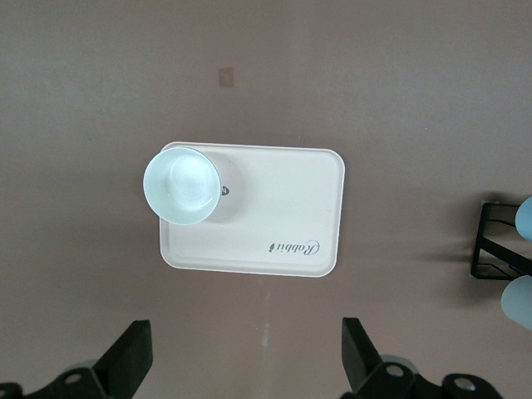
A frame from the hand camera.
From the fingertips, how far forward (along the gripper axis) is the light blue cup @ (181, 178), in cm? 37.3 cm
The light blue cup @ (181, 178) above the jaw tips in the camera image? yes
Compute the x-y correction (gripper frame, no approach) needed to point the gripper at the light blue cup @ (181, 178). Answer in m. left: 0.133 m and up: 0.071 m
